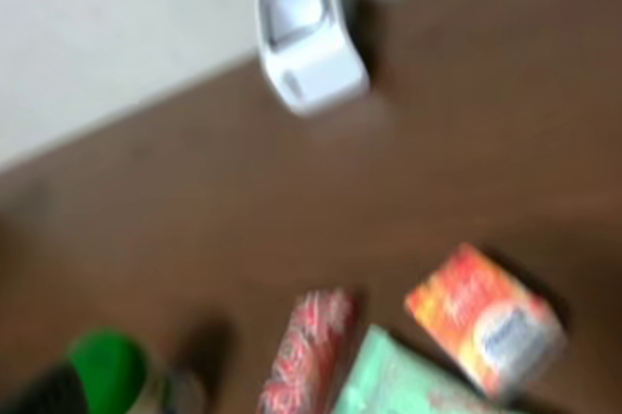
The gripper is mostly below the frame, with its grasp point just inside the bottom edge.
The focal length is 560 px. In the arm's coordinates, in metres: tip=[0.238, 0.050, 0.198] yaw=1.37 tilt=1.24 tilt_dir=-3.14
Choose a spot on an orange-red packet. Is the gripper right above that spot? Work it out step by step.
Orange-red packet: pixel (492, 324)
Spot straight below the gripper: below the image
Offset right in the image ≈ -0.025 m
Offset up in the image ≈ 0.115 m
Image right, in the arm's axes = (cos(yaw), sin(yaw)) = (cos(1.37), sin(1.37)) = (0.199, 0.980)
Image up, in the arm's axes = (-sin(yaw), cos(yaw)) = (-0.980, 0.199)
Move = offset right · image right + offset up · image up = -0.025 · (0.199, 0.980) + 0.115 · (-0.980, 0.199) = (-0.118, -0.002) m
New position = tip + move = (0.238, 0.050) + (-0.118, -0.002) = (0.120, 0.048) m
Length of the move = √((-0.118)² + (-0.002)²) = 0.118 m
Lined up (within 0.02 m)? 0.118 ≥ 0.02, so no
